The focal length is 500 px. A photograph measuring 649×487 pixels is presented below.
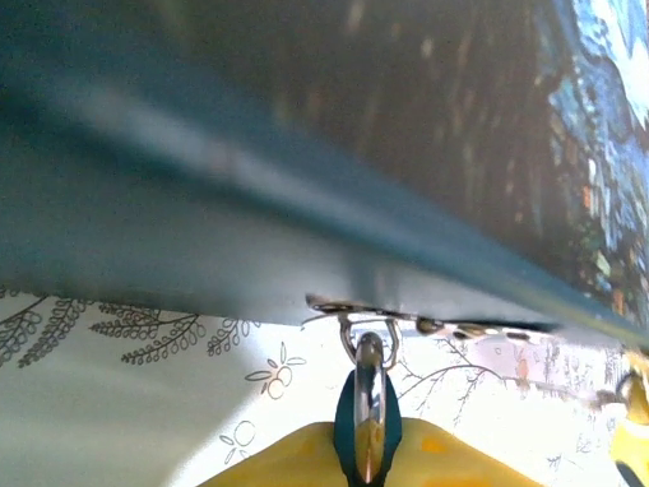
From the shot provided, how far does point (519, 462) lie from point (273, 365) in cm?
17.7

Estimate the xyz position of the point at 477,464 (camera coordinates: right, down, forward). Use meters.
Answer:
(0.023, 0.033, 0.071)

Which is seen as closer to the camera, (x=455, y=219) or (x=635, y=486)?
(x=455, y=219)

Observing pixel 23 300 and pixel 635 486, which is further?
pixel 635 486

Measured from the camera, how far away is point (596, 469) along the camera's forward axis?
35.2 cm

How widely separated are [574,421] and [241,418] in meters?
0.291

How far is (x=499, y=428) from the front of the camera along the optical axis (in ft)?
0.713

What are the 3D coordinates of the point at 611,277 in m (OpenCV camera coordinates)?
(0.049, 0.006, 0.081)

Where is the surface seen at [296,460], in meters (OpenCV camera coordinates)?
(-0.004, 0.034, 0.076)

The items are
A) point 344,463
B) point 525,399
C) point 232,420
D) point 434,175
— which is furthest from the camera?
point 525,399

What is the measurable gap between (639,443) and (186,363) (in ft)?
0.355

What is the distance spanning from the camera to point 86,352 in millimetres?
85

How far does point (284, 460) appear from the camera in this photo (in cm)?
7.6

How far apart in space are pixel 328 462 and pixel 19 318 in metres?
0.052

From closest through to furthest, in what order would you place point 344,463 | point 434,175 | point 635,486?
point 434,175
point 344,463
point 635,486

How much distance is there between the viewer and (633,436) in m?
0.114

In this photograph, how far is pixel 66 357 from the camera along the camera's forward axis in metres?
0.083

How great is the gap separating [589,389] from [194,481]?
0.350 metres

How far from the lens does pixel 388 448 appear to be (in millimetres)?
77

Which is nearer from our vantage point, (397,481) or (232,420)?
(397,481)

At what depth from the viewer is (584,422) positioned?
338 millimetres

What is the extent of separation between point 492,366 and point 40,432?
186 millimetres

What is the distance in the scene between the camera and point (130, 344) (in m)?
0.091
